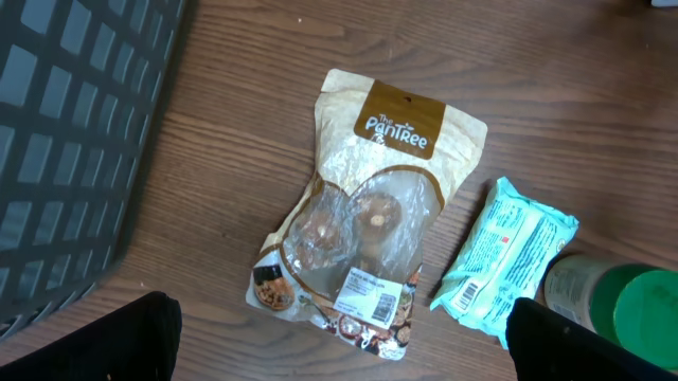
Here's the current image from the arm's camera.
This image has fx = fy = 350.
Hauling the teal wrapper @ x=509, y=259 over to the green-lidded jar @ x=625, y=308, which side of the teal wrapper @ x=509, y=259 is the trailing side, right or left?
left

If the green-lidded jar @ x=625, y=308 and the teal wrapper @ x=509, y=259 traded places in a tray, with the green-lidded jar @ x=625, y=308 moving to where the teal wrapper @ x=509, y=259 is, which way in the image would the green-lidded jar @ x=625, y=308 move, right or left?
left

To blur out the part of the grey basket @ x=74, y=127 for privacy, which half of the image should I blur, left or right?
left

